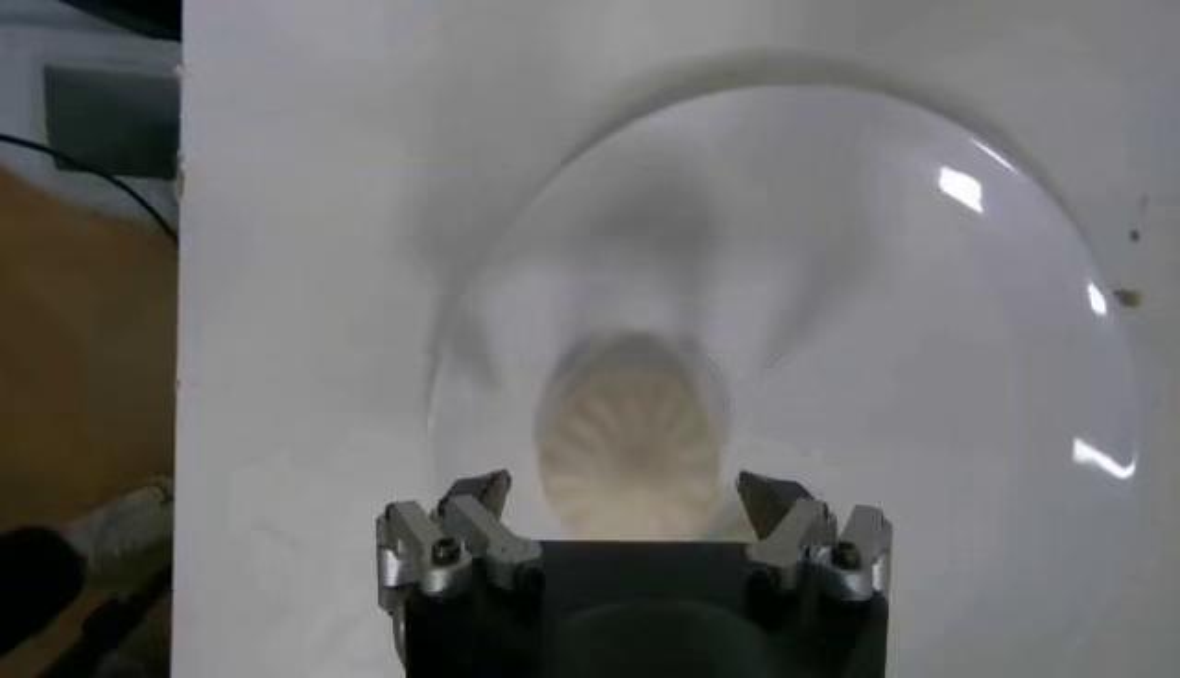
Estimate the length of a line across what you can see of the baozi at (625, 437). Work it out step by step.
True size ≈ 8.5 cm
Edges: (537, 437), (718, 437)
Apparent size = 718 − 537 = 181 px
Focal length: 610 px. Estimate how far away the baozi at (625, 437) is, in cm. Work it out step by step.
Depth = focal length × true size / apparent size = 610 × 8.5 / 181 = 28.6 cm
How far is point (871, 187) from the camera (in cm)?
27.0
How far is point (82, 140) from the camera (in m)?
0.717
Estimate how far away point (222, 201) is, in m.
0.273
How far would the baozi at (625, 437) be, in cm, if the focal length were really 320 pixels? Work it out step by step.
Depth = focal length × true size / apparent size = 320 × 8.5 / 181 = 15.0 cm
